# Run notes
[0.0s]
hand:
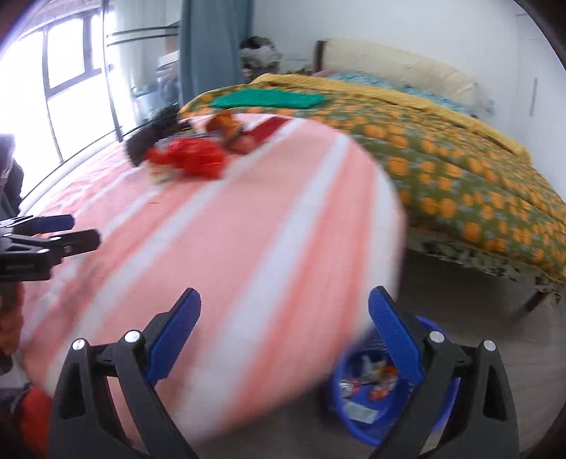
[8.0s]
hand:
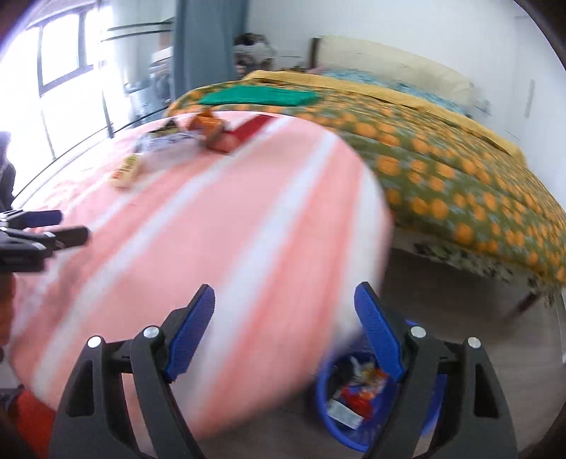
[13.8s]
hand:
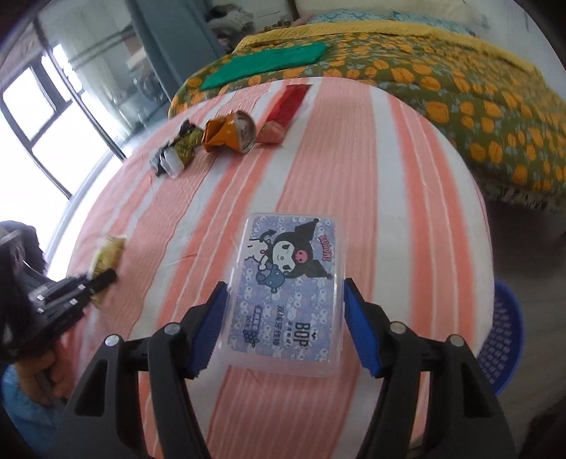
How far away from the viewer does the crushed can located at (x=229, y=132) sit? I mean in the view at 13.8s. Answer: The camera is 8.4 inches from the crushed can located at (x=229, y=132).
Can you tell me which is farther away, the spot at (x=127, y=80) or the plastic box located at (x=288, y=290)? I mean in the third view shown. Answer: That would be the spot at (x=127, y=80).
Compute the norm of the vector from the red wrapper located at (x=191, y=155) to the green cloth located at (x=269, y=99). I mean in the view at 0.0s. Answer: Close to 20.2 inches.
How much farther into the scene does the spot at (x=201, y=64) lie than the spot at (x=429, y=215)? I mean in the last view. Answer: Around 45.3 inches, I think.
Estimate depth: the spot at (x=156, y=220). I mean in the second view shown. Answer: Approximately 7.6 inches.
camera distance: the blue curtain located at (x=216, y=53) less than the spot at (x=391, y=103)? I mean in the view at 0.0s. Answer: no
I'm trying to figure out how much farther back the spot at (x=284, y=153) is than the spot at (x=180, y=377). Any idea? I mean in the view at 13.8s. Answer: The gap is 7.1 inches.
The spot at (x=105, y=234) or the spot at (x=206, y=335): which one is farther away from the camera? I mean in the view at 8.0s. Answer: the spot at (x=105, y=234)
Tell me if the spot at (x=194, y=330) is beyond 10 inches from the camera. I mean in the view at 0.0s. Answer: no
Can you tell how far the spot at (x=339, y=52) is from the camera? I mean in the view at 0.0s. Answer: That's 61.6 inches.
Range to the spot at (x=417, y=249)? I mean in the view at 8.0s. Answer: Close to 21.8 inches.
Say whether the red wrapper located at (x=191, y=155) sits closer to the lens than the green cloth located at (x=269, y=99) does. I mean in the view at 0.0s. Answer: yes
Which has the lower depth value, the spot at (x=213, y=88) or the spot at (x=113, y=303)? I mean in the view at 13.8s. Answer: It's the spot at (x=113, y=303).
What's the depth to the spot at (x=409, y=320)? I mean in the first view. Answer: The spot at (x=409, y=320) sits about 3.0 inches away.
